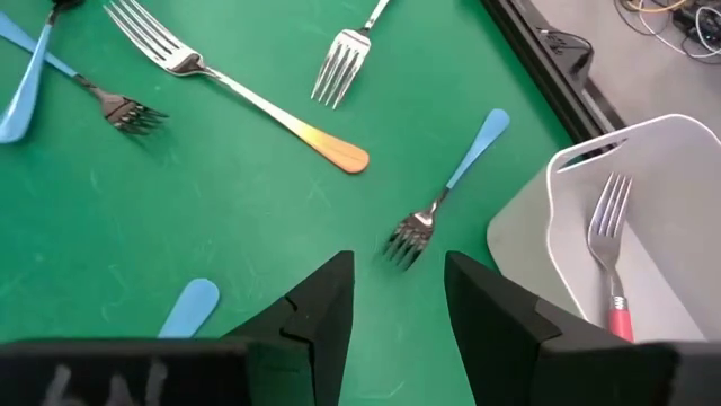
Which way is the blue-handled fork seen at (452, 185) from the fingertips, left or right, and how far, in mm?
right by 53
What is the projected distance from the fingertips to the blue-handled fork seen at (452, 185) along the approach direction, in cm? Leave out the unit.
16.2
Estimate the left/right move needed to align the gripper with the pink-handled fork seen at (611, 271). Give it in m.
right by 0.168
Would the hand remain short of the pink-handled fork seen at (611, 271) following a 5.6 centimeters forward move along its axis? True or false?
True
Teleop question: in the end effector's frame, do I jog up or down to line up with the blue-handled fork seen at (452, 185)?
down
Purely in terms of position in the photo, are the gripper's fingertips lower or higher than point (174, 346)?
Higher
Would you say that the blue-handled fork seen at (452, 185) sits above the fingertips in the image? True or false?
True
